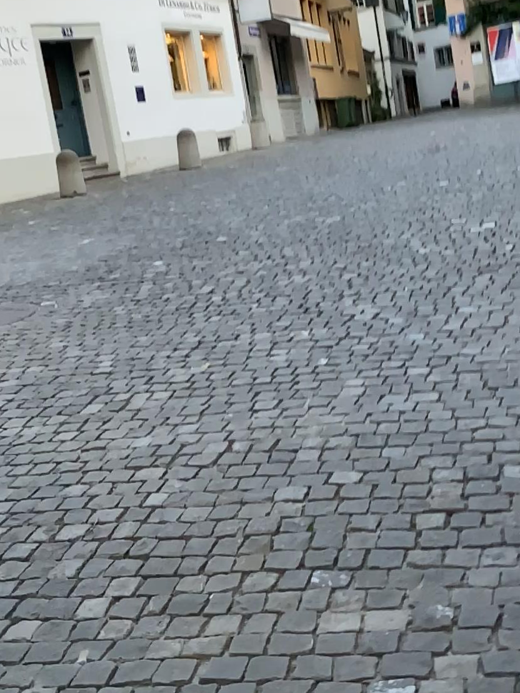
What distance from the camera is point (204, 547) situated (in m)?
3.15

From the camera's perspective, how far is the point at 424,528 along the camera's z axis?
3.00 metres

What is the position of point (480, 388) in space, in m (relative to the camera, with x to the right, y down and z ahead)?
(0.89, 0.17, 4.06)

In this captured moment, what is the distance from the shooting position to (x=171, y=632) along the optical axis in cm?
270

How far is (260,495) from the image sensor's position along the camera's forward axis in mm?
3453

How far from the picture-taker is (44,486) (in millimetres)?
3879

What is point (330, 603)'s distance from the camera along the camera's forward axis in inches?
106

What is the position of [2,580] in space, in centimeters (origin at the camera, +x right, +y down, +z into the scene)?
(-80, 72, 316)

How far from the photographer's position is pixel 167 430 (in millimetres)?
4284

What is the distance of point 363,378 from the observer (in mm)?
4451

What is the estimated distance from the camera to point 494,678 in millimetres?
2248
